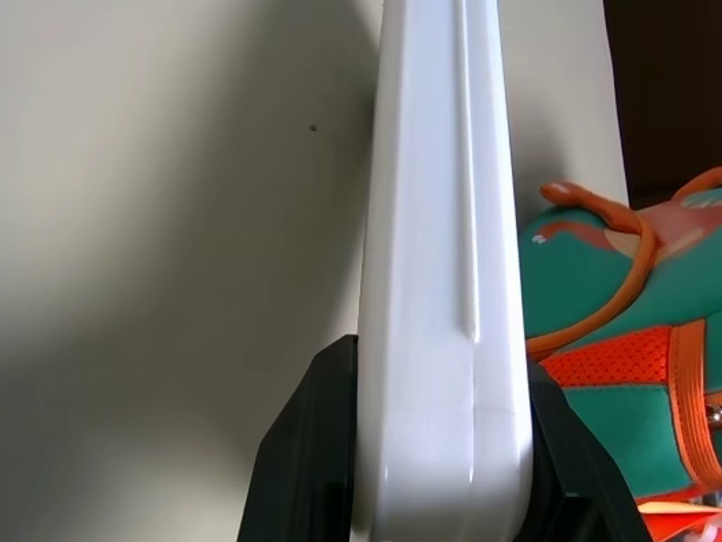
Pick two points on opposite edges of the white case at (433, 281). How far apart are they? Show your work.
Real span ≈ 2.9 cm
Endpoints: (363, 279), (519, 284)
Span in pixels = sqrt((519 - 363)^2 + (284 - 279)^2) = 156 px
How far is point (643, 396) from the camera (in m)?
0.220
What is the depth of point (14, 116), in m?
0.128
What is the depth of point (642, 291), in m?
0.255
